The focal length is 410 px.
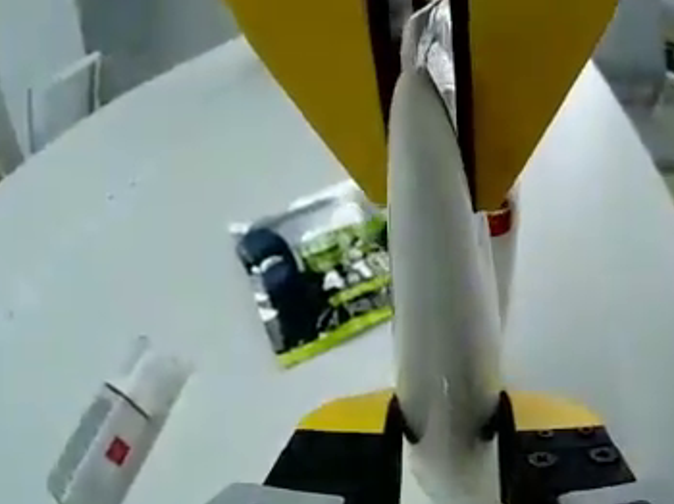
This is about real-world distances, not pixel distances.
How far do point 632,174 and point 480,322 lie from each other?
358mm

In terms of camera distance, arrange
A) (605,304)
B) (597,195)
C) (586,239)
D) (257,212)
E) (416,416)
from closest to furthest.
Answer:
(416,416) → (605,304) → (586,239) → (597,195) → (257,212)

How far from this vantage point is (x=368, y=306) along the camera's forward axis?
25.2 cm

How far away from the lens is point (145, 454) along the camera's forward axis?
198mm

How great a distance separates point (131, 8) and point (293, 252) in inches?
117.20

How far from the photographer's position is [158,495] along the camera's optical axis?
0.585 ft

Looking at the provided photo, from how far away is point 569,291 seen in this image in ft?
0.749

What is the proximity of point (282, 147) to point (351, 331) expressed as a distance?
29.3 cm

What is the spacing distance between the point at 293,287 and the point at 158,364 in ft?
0.346

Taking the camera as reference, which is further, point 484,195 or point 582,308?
point 582,308

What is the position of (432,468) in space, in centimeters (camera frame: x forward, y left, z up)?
(10.4, -2.4, -6.3)

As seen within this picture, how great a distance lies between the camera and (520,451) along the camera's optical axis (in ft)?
0.224

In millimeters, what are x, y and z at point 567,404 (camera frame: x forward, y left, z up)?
(82, -53, -39)

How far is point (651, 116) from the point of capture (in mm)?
1169

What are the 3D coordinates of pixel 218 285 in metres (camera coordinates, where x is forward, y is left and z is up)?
(0.299, 0.090, -0.026)

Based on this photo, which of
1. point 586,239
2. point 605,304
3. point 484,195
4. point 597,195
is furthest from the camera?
point 597,195

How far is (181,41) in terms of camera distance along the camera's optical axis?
236.0cm

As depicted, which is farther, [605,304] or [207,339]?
[207,339]

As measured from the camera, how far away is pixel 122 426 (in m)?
0.194

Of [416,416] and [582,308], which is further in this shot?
[582,308]

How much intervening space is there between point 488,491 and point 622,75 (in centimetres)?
159.2

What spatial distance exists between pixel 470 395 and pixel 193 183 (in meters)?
0.417

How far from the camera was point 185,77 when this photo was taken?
0.941 metres
